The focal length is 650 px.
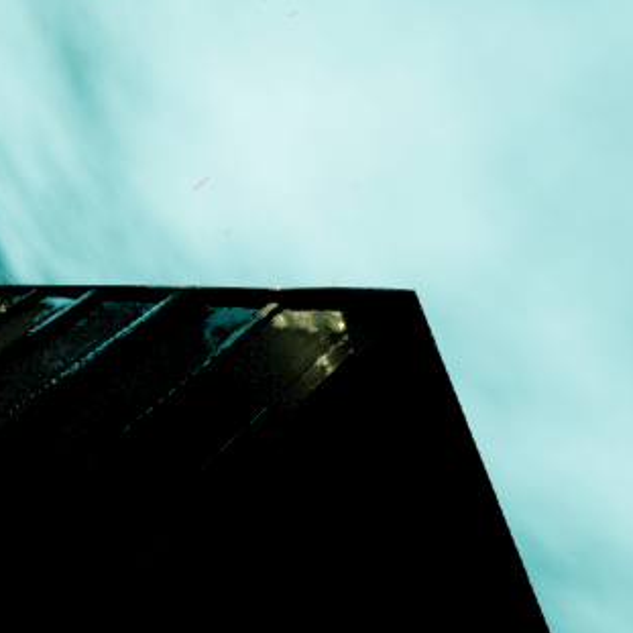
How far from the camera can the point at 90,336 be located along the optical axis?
377 cm

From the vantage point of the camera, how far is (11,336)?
4541mm

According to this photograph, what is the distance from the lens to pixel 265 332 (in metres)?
2.79

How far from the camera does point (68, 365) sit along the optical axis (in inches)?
137

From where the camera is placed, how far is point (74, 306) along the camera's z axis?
422 centimetres

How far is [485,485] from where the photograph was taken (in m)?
2.72

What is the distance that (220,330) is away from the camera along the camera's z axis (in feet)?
9.91

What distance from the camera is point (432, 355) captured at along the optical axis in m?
2.46

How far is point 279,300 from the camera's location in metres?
2.92
